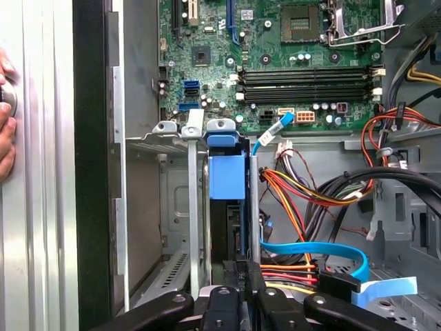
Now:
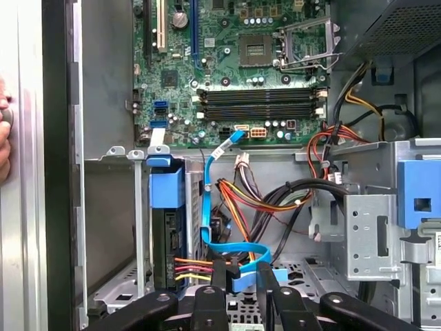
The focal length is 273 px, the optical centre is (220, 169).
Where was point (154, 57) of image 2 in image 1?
[183, 31]
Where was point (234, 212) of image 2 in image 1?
[287, 206]
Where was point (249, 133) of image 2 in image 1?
[295, 117]
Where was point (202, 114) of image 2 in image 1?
[241, 95]
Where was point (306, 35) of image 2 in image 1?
[358, 7]
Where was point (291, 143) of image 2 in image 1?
[339, 130]
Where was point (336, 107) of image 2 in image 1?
[393, 88]
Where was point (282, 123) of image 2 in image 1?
[333, 106]
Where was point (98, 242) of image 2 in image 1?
[130, 243]
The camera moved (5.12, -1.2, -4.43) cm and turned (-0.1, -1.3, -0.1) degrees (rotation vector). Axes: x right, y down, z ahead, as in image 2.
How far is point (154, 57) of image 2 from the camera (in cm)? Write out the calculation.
In image 1: (183, 31)
Lens distortion: small
Without the rotation = (183, 31) rotated by (0.1, 1.3, 0.1) degrees = (190, 31)
Shift in x = 190 - 154 = 36 px
Pixels from centre = 190 - 220 = -30 px
Depth = (focal length × move right - pixels from centre × move ahead) / shift = (273 × 5.12 - (-30) × (-4.43)) / 36 = (1397.76 - 132.9) / 36 = 1264.86 / 36 = 35.1 cm
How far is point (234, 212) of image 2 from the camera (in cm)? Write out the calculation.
In image 1: (287, 206)
Lens distortion: small
Without the rotation = (287, 206) rotated by (0.1, 1.3, 0.1) degrees = (294, 206)
Shift in x = 294 - 234 = 60 px
Pixels from centre = 294 - 220 = 74 px
Depth = (focal length × move right - pixels from centre × move ahead) / shift = (273 × 5.12 - 74 × (-4.43)) / 60 = (1397.76 - (-327.82)) / 60 = 1725.58 / 60 = 28.8 cm
